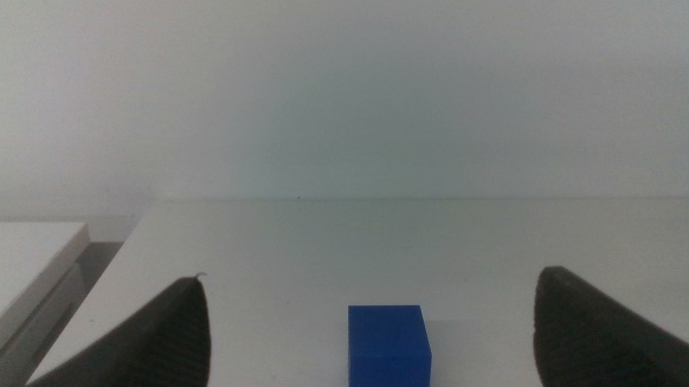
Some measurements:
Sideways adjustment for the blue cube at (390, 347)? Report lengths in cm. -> Just about 1.8cm right.
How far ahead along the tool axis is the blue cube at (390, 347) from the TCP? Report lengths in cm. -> Still 16.7cm.
